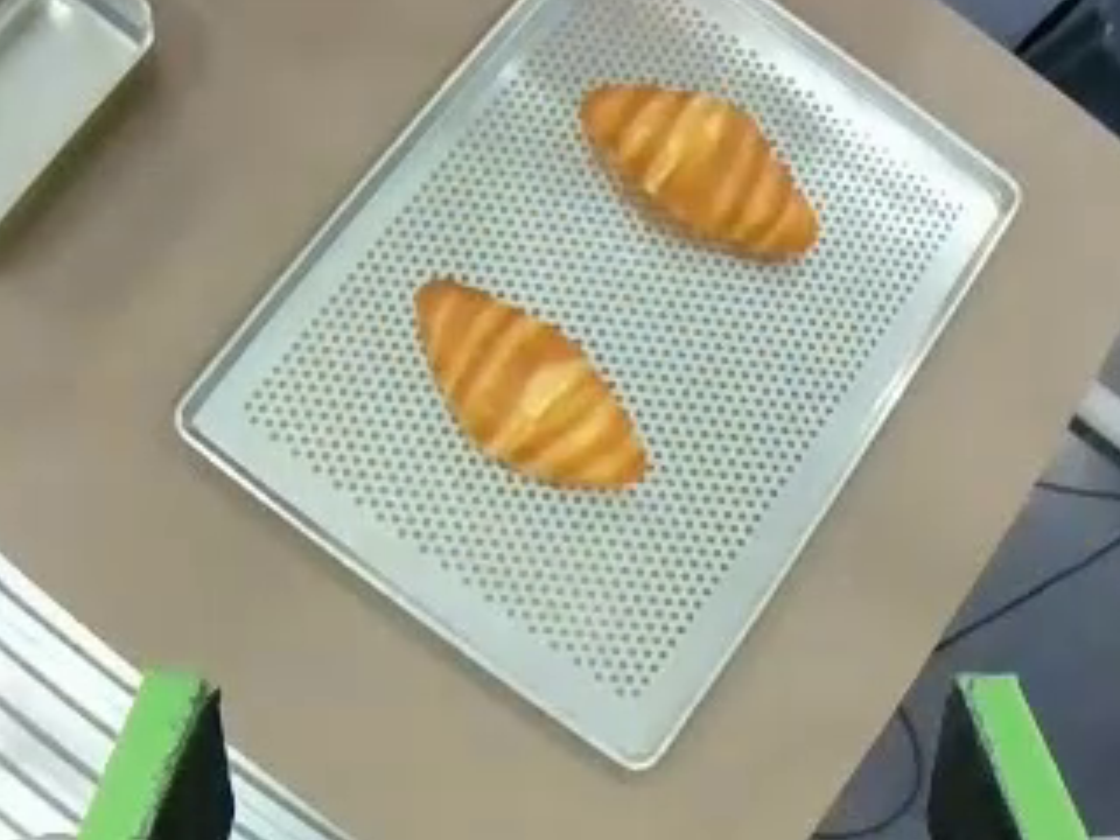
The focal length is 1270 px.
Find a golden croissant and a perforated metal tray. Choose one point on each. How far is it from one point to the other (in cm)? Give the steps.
Golden croissant: at (523, 386), depth: about 62.2 cm
Perforated metal tray: at (607, 610), depth: about 64.9 cm
Offset across the image: about 12.5 cm
Depth offset = 64.9 - 62.2 = 2.7 cm
Straight-line distance = sqrt(offset across the image^2 + depth offset^2) = sqrt(12.5^2 + 2.7^2) = 12.8 cm
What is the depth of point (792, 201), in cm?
67.9
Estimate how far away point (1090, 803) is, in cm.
156.3
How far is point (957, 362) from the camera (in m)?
0.71
